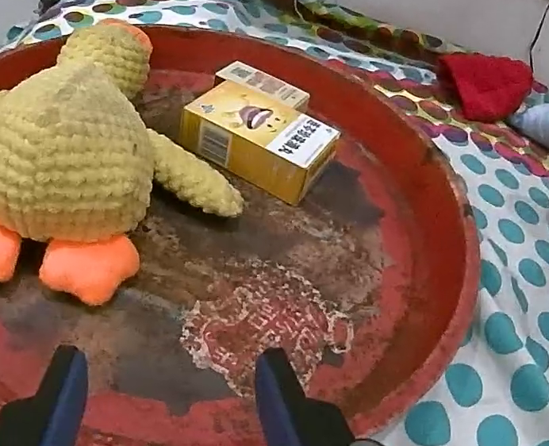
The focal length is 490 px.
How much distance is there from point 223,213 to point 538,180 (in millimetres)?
299

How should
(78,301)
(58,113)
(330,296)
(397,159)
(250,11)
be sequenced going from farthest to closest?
(250,11), (397,159), (330,296), (78,301), (58,113)

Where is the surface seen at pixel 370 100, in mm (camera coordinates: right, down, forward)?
(71, -86, 338)

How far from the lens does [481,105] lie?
1.402 feet

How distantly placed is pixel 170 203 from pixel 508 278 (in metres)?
0.209

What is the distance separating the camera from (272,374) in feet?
0.346

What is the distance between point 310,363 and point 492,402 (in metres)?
0.101

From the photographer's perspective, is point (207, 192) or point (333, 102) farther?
point (333, 102)

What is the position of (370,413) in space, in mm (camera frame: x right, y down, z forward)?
(37, 67, 165)

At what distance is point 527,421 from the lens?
21.0 centimetres

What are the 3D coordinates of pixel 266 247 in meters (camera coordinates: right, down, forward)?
(-0.004, 0.013, 0.263)

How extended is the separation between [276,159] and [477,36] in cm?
38.4

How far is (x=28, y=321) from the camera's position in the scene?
19.6cm

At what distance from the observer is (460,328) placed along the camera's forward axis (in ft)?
0.664

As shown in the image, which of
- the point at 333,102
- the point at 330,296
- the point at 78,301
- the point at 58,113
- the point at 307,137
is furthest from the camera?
the point at 333,102

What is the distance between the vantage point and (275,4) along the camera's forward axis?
493 mm

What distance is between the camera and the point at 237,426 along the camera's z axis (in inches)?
7.43

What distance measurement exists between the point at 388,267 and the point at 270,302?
77mm

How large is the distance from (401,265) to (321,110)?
0.480 feet

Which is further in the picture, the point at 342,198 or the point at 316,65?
the point at 316,65

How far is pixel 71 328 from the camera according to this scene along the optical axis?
0.655 ft

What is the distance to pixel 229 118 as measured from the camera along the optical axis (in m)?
0.288

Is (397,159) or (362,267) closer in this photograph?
(362,267)
